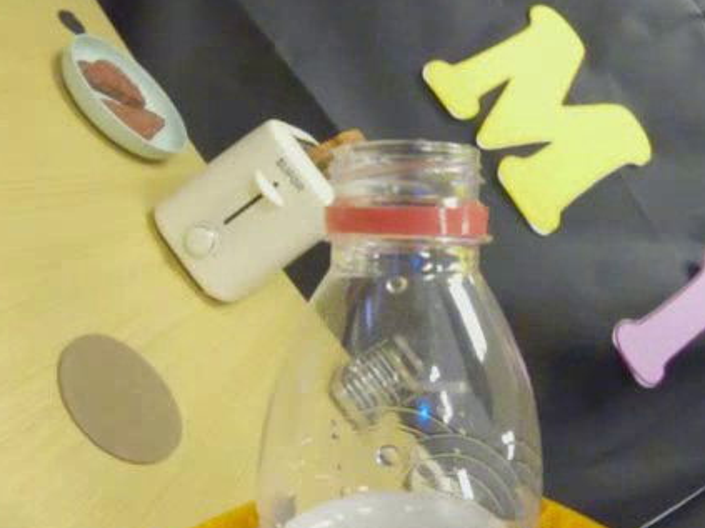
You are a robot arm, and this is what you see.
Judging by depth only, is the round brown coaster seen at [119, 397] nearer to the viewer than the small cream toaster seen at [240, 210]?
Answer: Yep.
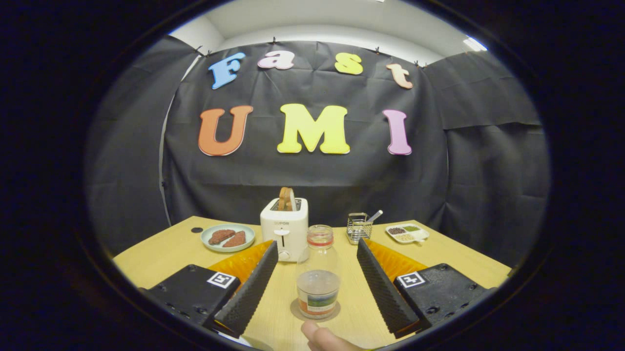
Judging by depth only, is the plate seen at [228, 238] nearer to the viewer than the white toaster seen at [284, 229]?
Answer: Nope.
